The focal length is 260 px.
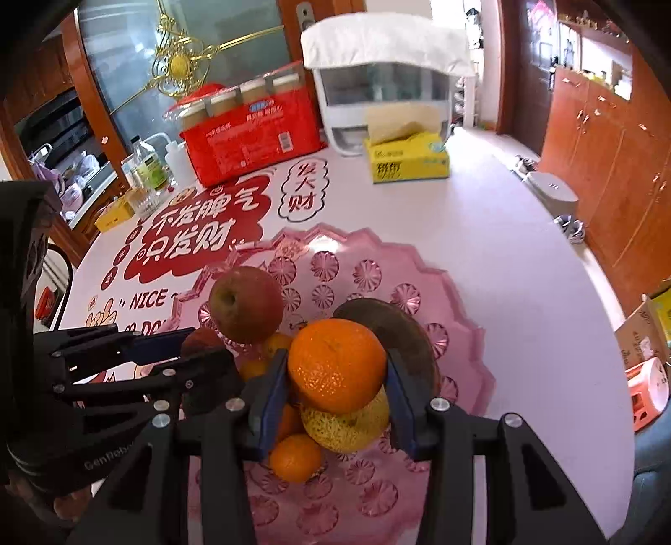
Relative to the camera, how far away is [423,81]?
13.04 inches

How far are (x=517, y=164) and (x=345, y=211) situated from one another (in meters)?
2.19

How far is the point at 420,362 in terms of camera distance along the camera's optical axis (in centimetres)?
15.5

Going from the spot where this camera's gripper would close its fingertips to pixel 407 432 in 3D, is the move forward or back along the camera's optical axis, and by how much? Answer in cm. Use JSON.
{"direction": "back", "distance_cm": 5.6}

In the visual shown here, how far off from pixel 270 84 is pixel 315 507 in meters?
0.62

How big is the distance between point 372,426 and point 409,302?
0.339 ft

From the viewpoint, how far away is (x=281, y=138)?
454mm

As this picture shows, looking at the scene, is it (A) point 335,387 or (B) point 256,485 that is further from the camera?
(B) point 256,485

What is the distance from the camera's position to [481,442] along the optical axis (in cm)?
6.3

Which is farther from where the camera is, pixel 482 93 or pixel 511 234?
pixel 482 93

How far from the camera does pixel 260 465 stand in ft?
0.53

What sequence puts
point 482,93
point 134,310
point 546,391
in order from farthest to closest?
point 482,93
point 134,310
point 546,391

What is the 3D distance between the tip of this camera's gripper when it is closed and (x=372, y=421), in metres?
0.05

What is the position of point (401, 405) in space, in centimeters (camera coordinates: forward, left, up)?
(8.3, -2.4, -4.2)

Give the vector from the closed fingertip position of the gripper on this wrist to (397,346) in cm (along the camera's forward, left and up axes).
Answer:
(4.0, -4.1, -0.3)

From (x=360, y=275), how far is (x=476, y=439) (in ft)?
0.59

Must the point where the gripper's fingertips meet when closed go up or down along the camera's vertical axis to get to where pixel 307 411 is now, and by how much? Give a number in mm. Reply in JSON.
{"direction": "down", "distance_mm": 44}

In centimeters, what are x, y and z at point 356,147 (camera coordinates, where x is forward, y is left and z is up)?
(44.4, -4.0, 27.4)

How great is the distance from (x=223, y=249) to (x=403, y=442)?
14.13 inches

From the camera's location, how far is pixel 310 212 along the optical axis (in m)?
0.37

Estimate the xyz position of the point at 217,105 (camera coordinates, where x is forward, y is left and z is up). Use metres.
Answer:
(0.376, 0.238, 0.366)

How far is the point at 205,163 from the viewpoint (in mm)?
447

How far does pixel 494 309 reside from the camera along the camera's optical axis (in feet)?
0.76

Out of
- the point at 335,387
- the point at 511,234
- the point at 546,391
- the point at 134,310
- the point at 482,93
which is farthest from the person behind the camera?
the point at 482,93

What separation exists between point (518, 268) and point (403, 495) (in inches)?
10.81

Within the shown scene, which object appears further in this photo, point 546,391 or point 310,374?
point 546,391

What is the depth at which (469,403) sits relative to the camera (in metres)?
0.13
